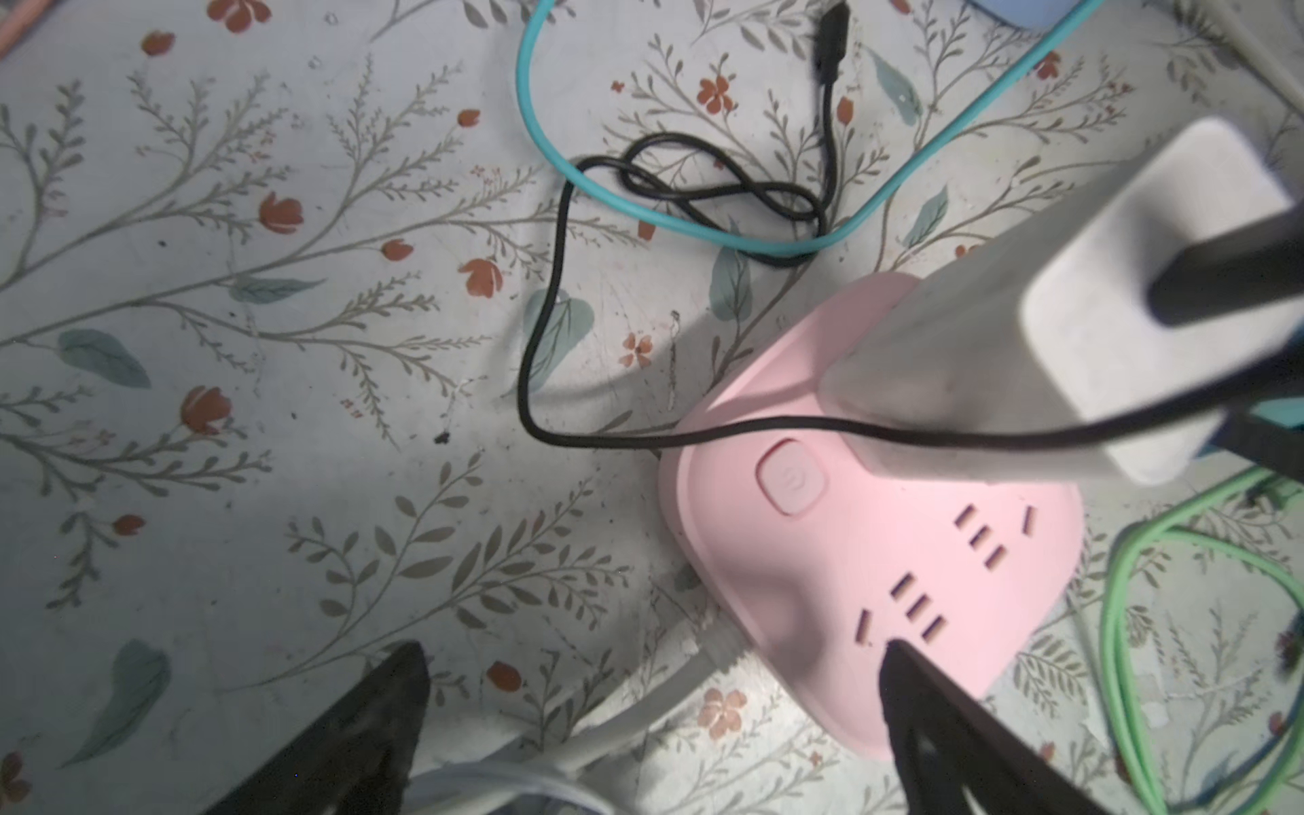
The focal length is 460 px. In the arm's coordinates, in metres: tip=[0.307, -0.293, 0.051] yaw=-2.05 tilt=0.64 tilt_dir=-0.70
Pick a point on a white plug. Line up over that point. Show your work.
White plug: pixel (1025, 341)
Where the gripper would land: (627, 617)
Offset right in the image ≈ 0.045 m
Offset up in the image ≈ 0.054 m
Image right, in the arm's axes = (cos(yaw), sin(yaw)) = (cos(-2.05), sin(-2.05)) = (-0.461, -0.887)
Image up, in the arm's axes = (-sin(yaw), cos(yaw)) = (0.887, -0.461)
Move = offset right × image right + offset up × image up = 0.045 × (-0.461, -0.887) + 0.054 × (0.887, -0.461) = (0.027, -0.065) m
New position = tip + move = (0.307, -0.293) + (0.027, -0.065) = (0.334, -0.358) m
Distance to move = √(0.027² + (-0.065)²) = 0.070 m
Already lined up (within 0.02 m)? 0.070 ≥ 0.02, so no
